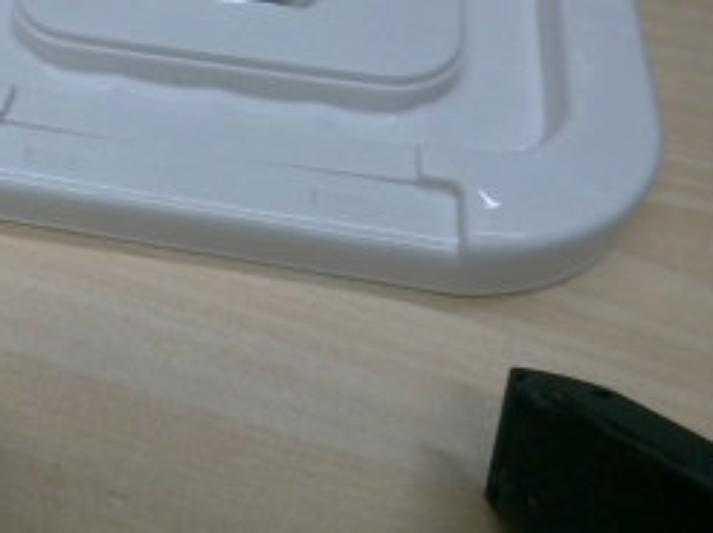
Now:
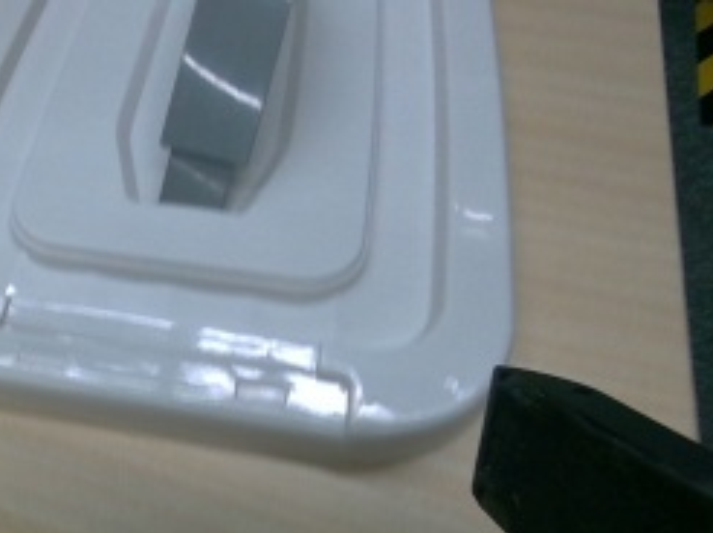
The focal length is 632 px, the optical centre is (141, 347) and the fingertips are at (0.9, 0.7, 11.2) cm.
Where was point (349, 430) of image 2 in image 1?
[463, 250]
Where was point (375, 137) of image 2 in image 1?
out of view
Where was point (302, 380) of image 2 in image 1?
[396, 193]
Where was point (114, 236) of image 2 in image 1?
[143, 27]
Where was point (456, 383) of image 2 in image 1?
[599, 193]
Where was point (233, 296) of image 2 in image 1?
[295, 106]
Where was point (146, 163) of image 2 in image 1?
out of view
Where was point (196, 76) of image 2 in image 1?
out of view
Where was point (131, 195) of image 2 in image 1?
out of view
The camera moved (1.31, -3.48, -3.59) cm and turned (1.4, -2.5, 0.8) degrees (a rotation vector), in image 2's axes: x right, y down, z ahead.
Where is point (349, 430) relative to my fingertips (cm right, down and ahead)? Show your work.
Match in image 1: (463, 250)
Lens distortion: small
Without the rotation = (463, 250) rotated by (-1.4, 2.5, -0.8) degrees = (496, 259)
Shift in y = 259 - 430 = -171 px
Pixels from centre = 259 - 347 = -88 px
Depth = (focal length × move down - pixels from centre × move ahead) / shift = (632 × (-3.48) - (-88) × (-3.59)) / (-171) = (-2199.36 - 315.92) / (-171) = -2515.28 / (-171) = 14.7 cm
Right of the camera = (x - centre x) × depth / focal length = (349 - 141) × 14.7 / 632 = 4.8 cm
Down from the camera = (y - centre y) × depth / focal length = (430 - 347) × 14.7 / 632 = 1.9 cm
Offset = (right, down, depth) - fingertips = (4.8, 1.9, 14.7) - (0.9, 0.7, 11.2) = (3.9, 1.2, 3.5) cm
Between the fingers? no
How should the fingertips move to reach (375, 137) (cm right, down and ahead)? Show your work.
Match in image 1: out of view, so can't triangulate
Estimated depth ≈ 18.9 cm
Right of the camera = (x - centre x) × depth / focal length = (375 - 141) × 18.9 / 632 = 7.0 cm
Down from the camera = (y - centre y) × depth / focal length = (137 - 347) × 18.9 / 632 = -6.3 cm
Offset = (right, down, depth) - fingertips = (7.0, -6.3, 18.9) - (0.9, 0.7, 11.2) = (6.1, -7.0, 7.7) cm
Between the fingers? no
